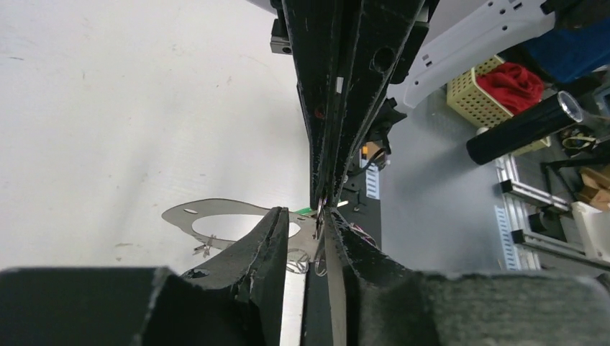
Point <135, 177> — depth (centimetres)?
38.7

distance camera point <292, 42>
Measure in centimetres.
12.2

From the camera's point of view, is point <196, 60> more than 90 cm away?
No

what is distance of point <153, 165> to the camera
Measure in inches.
15.9

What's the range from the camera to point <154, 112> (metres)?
0.430

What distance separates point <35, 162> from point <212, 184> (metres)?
0.195

